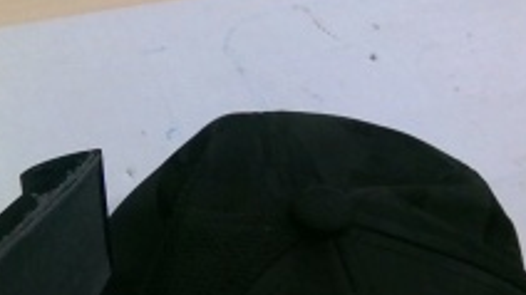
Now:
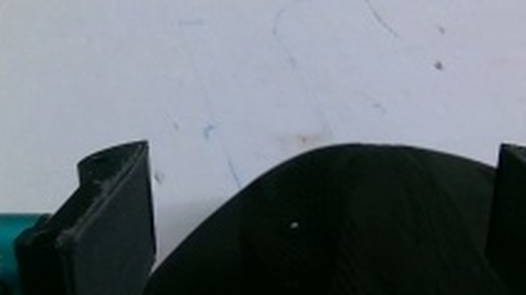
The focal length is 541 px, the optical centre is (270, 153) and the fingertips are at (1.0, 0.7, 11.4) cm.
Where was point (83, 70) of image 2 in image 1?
[68, 98]
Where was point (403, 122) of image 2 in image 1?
[337, 107]
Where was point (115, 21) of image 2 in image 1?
[93, 57]
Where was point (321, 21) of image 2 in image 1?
[266, 34]
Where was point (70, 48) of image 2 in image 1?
[58, 82]
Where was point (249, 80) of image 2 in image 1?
[203, 89]
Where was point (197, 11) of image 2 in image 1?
[160, 40]
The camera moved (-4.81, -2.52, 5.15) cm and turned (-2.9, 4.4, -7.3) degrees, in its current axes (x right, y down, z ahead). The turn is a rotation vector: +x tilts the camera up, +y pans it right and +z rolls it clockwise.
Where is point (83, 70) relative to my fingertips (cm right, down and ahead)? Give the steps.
Match in image 1: (68, 98)
Lens distortion: small
Without the rotation = (68, 98) rotated by (2.9, -4.4, 7.3) degrees = (28, 39)
Parallax in x = 28 - 83 = -55 px
Pixels from centre = 28 - 270 = -242 px
Depth = (focal length * move right - pixels from centre * move ahead) / parallax = (541 * (-4.81) - (-242) * 5.15) / (-55) = (-2602.21 - (-1246.3)) / (-55) = -1355.91 / (-55) = 24.7 cm
Right of the camera = (x - centre x) * depth / focal length = (83 - 270) * 24.7 / 541 = -8.5 cm
Down from the camera = (y - centre y) * depth / focal length = (70 - 153) * 24.7 / 541 = -3.8 cm
From the fingertips = (right, down, depth) - fingertips = (-8.5, -3.8, 24.7) - (1.0, 0.7, 11.4) = (-9.5, -4.5, 13.3) cm
Between the fingers? no
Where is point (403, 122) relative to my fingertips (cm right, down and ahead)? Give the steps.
Match in image 1: (337, 107)
Lens distortion: small
Without the rotation = (337, 107) rotated by (2.9, -4.4, 7.3) degrees = (302, 86)
Parallax in x = 302 - 403 = -101 px
Pixels from centre = 302 - 270 = 32 px
Depth = (focal length * move right - pixels from centre * move ahead) / parallax = (541 * (-4.81) - 32 * 5.15) / (-101) = (-2602.21 - 164.8) / (-101) = -2767.01 / (-101) = 27.4 cm
Right of the camera = (x - centre x) * depth / focal length = (403 - 270) * 27.4 / 541 = 6.7 cm
Down from the camera = (y - centre y) * depth / focal length = (122 - 153) * 27.4 / 541 = -1.6 cm
From the fingertips = (right, down, depth) - fingertips = (6.7, -1.6, 27.4) - (1.0, 0.7, 11.4) = (5.7, -2.3, 16.0) cm
Between the fingers? no
